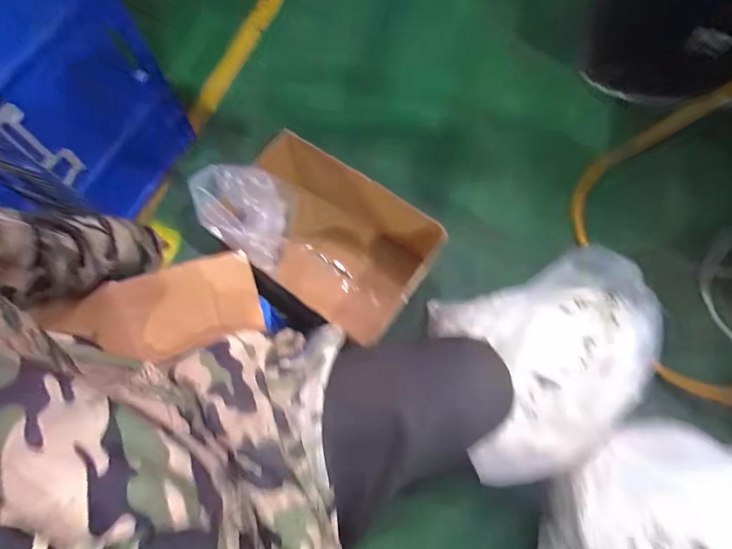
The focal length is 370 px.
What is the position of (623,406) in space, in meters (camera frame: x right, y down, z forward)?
(0.410, 0.211, 0.592)

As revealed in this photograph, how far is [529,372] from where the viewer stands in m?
0.581

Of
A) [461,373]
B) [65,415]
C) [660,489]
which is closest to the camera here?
[65,415]

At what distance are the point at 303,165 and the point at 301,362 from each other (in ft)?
1.815

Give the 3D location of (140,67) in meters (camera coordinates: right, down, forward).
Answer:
(-0.491, -0.451, 0.808)

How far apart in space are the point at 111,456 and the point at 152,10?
169.8 cm

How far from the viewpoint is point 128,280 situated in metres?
0.572

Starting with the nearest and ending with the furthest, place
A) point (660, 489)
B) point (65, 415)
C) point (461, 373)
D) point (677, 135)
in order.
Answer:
1. point (65, 415)
2. point (461, 373)
3. point (660, 489)
4. point (677, 135)

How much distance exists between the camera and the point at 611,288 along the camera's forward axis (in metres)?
0.572

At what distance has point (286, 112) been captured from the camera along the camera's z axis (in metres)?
1.155

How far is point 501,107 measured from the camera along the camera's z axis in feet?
3.710

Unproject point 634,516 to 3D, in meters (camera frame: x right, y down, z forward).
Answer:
(0.400, 0.360, 0.553)

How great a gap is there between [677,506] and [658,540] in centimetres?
5.5

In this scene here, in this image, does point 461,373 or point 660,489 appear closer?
point 461,373

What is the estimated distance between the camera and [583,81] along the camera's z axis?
102.2cm

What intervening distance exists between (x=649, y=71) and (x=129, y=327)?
133.1cm

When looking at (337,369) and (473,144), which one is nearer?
(337,369)

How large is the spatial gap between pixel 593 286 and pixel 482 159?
0.781 m

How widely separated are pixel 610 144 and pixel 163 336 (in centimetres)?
132.6

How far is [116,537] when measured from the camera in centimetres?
19.0

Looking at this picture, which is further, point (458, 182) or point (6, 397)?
point (458, 182)

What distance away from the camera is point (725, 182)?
3.397 ft

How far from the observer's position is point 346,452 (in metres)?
0.622
